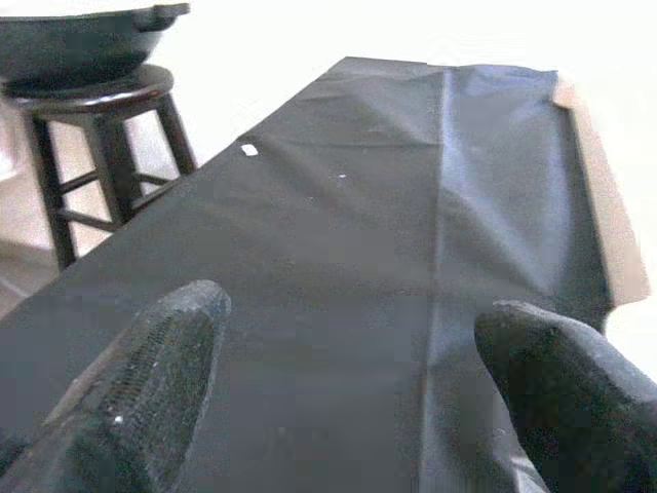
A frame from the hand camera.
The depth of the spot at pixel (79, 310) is twenty-one centimetres.
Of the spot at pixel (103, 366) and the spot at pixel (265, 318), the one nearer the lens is the spot at pixel (103, 366).
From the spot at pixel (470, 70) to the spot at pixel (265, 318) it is sixty centimetres.
